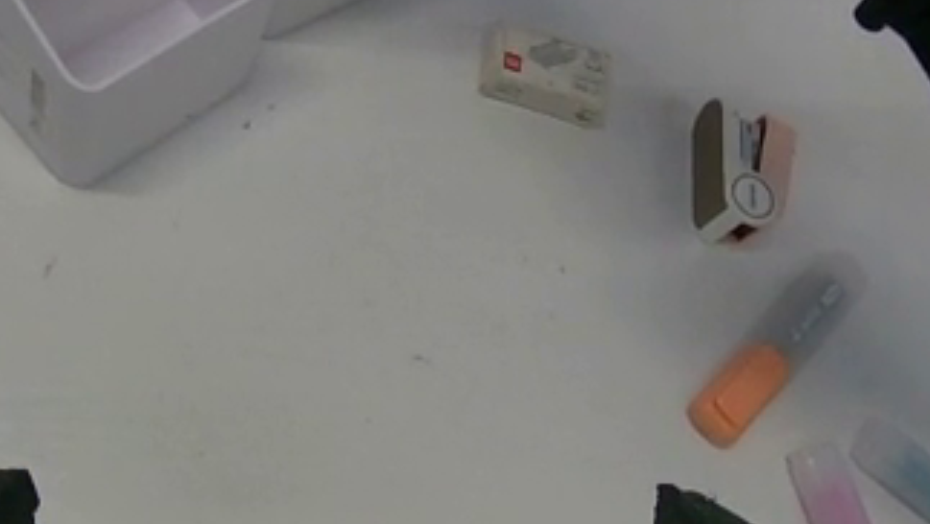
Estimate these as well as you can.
the small eraser at column 542, row 73 how wide ~3cm.
What's the depth of the small eraser at column 542, row 73 in this frame? ~48cm.
Measure longest side of the small eraser at column 542, row 73. ~6cm.
Compute the depth of the blue highlighter at column 888, row 456 in camera coordinates. ~48cm.
distance from the orange highlighter at column 824, row 295 to the pink highlighter at column 819, row 470? ~8cm.
